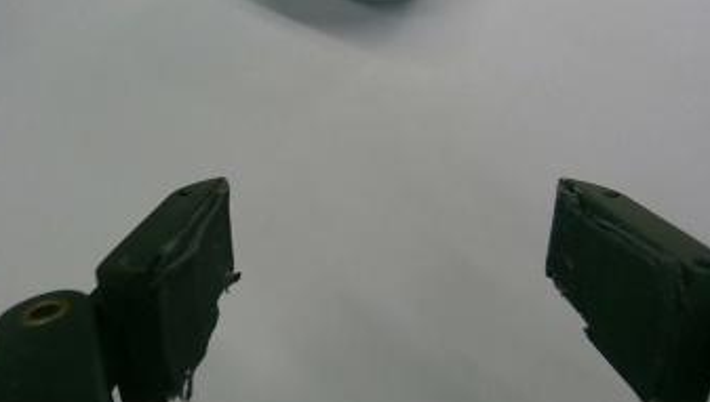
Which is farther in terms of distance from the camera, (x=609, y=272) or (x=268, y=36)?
(x=268, y=36)

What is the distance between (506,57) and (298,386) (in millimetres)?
187

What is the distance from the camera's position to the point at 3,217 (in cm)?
19.5

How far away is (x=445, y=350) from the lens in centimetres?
16.4

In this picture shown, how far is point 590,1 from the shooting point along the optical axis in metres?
0.26

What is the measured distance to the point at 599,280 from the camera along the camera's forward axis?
0.08 metres

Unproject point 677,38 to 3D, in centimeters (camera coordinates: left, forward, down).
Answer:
(-17.3, 24.2, -8.7)

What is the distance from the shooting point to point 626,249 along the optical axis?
0.08 meters

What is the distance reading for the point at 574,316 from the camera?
0.17 metres

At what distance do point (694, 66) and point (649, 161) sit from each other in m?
0.07

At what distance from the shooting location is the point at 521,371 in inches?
6.32

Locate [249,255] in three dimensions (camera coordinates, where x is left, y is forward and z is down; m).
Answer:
(0.042, 0.184, 0.022)

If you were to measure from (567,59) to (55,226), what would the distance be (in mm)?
256

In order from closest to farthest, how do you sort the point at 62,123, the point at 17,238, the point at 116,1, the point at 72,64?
1. the point at 17,238
2. the point at 62,123
3. the point at 72,64
4. the point at 116,1

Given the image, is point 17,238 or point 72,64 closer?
point 17,238

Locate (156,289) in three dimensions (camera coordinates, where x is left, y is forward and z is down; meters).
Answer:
(0.029, 0.067, 0.013)

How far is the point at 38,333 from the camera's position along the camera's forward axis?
0.06 metres

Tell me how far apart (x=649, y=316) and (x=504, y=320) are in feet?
0.33

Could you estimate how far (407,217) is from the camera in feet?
0.62

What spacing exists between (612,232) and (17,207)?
22.5 cm

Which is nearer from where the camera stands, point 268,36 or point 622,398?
point 622,398

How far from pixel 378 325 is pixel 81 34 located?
23.1cm

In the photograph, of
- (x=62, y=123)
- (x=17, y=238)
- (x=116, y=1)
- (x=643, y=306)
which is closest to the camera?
(x=643, y=306)
